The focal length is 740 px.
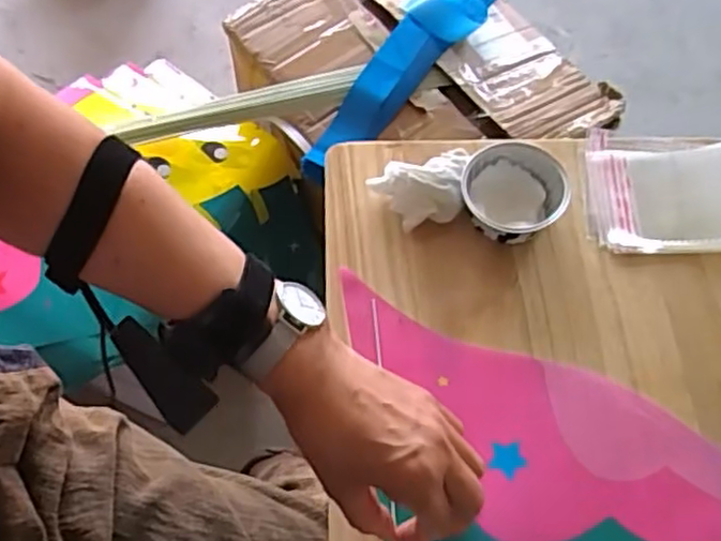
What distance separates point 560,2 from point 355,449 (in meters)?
1.407

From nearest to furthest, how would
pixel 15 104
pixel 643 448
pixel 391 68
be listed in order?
pixel 15 104
pixel 643 448
pixel 391 68

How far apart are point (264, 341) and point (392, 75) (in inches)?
22.79

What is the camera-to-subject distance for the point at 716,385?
1.788 feet

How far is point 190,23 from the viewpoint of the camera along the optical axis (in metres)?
1.447

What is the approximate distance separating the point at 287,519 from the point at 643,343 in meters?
0.290

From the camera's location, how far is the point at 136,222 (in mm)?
384

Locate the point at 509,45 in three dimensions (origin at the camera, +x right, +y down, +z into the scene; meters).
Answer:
(0.195, -0.295, 0.984)

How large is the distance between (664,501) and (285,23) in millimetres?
727

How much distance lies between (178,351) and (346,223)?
23.6cm

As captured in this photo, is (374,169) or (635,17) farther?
(635,17)

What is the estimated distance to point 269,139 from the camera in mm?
964

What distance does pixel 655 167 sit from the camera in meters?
0.653

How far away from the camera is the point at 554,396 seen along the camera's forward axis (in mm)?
538

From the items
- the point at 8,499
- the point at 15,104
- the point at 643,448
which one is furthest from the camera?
the point at 643,448

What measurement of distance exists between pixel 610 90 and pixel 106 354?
0.687m

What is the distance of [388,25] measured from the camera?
974 mm

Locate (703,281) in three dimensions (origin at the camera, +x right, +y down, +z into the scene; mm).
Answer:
(265, 8, 586)

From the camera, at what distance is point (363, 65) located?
913 mm

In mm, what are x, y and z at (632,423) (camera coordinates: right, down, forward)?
(191, 108, 530)

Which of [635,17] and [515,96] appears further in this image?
[635,17]

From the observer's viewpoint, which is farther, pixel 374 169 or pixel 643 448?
pixel 374 169

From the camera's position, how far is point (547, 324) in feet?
1.851
